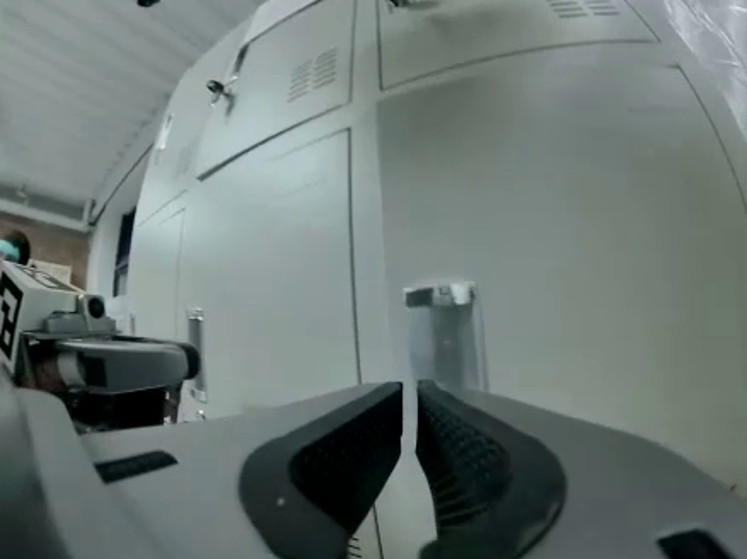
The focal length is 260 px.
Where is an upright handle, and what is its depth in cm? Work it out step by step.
Location: (440, 329)
Edges: (410, 341), (481, 333)
Size in the image = sqrt((481 - 410)^2 + (341 - 333)^2) = 71 px
Physical size ≈ 4.4 cm
Distance from the camera = focal length * physical size / size in the image = 260 * 4.4 / 71 = 16.1 cm
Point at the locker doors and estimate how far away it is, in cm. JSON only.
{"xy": [546, 210], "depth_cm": 14.5}
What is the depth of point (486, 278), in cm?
15.0
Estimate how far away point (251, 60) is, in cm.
30.0
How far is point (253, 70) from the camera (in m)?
0.288
